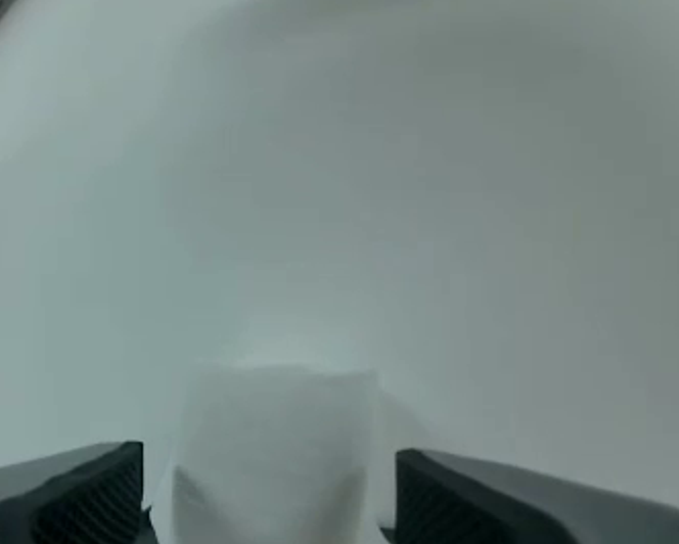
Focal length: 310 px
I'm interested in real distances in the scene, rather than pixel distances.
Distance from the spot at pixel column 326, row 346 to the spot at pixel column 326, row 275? 4 cm
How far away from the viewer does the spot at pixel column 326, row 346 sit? 16 cm
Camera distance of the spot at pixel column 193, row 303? 19 cm
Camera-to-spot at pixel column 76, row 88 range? 26 cm
